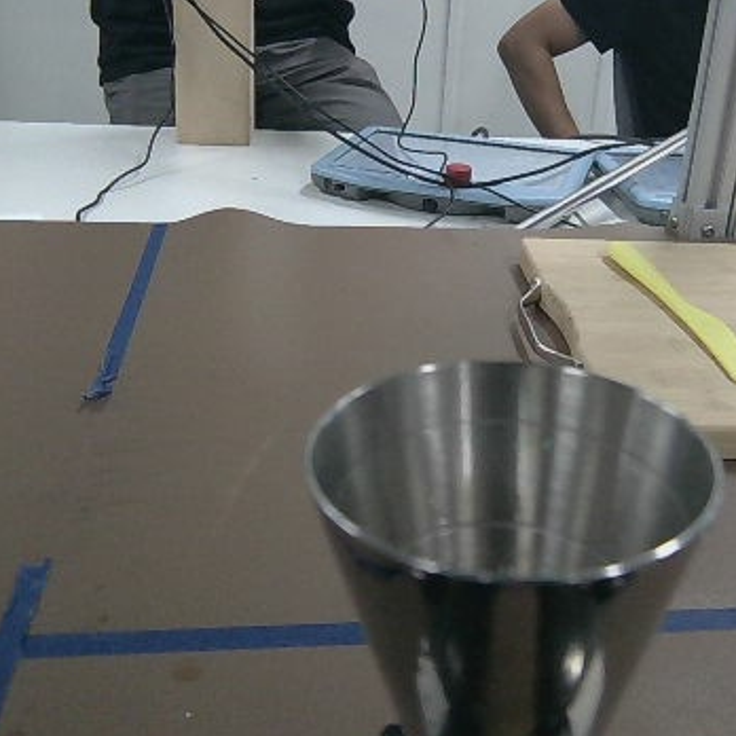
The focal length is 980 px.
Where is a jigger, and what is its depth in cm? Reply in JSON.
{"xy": [514, 508], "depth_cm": 21.1}
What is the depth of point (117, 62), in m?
1.584
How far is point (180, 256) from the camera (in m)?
0.624
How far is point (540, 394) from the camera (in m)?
0.213
